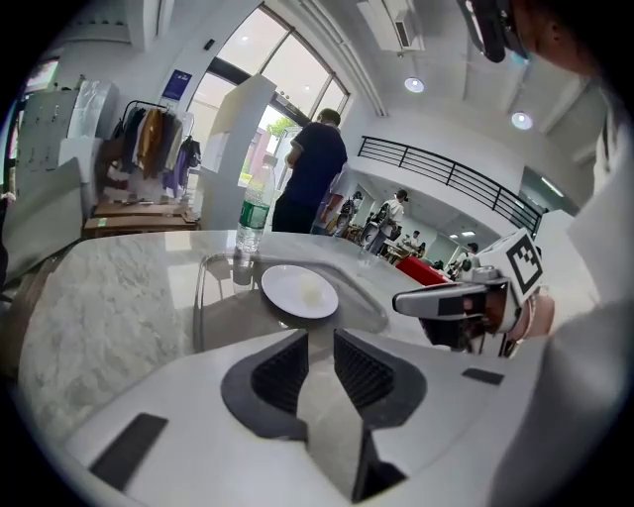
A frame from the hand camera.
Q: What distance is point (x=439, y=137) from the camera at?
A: 305.1 cm
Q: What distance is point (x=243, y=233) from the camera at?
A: 32.6 cm
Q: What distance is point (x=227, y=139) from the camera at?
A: 107.2 cm
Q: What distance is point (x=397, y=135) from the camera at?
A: 374.2 cm
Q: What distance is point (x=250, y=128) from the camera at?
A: 113.9 cm
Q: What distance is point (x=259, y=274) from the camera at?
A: 29.2 cm
